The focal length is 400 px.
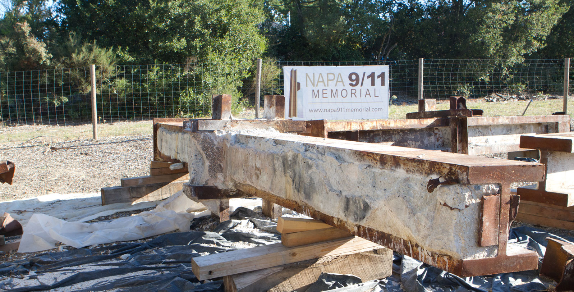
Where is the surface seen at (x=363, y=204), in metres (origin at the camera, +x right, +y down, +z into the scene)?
(0.38, 0.29, 2.03)

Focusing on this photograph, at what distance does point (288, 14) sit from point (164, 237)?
940 inches

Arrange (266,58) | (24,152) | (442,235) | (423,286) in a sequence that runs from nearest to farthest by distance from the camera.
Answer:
(442,235), (423,286), (24,152), (266,58)

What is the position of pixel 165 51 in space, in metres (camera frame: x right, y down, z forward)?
(-4.81, -3.74, 16.08)

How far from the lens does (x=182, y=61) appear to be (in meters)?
16.5

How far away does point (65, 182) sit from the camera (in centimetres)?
707

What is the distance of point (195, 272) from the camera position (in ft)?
8.01

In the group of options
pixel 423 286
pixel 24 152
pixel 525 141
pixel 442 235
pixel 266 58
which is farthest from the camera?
pixel 266 58

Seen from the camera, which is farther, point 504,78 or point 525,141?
point 504,78

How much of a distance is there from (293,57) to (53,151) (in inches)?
636

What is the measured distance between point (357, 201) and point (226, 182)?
1.74 metres

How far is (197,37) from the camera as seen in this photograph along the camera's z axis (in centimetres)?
1625

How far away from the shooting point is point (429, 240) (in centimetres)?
168

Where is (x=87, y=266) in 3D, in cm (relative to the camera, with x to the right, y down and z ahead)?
(-164, 99, 332)

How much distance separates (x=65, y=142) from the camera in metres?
9.39

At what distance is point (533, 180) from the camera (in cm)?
156

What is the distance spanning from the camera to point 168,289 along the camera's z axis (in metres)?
2.71

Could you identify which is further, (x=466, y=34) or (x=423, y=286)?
(x=466, y=34)

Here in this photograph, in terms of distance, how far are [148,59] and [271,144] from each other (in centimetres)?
1502

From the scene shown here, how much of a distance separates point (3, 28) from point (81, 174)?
43.8 feet

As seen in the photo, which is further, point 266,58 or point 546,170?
point 266,58

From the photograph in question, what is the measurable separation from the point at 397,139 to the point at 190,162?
87.7 inches

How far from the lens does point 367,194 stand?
1.99 metres
